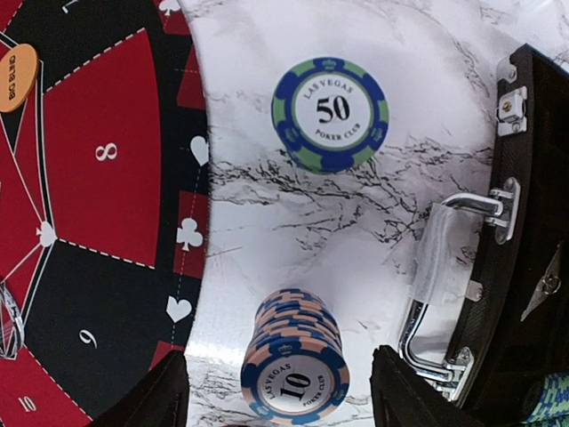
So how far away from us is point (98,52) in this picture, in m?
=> 0.144 m
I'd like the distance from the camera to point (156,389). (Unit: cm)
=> 6.9 cm
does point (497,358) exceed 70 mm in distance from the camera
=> Yes
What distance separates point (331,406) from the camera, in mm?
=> 99 mm
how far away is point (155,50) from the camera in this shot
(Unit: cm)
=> 14.4 cm
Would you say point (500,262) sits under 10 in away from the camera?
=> Yes
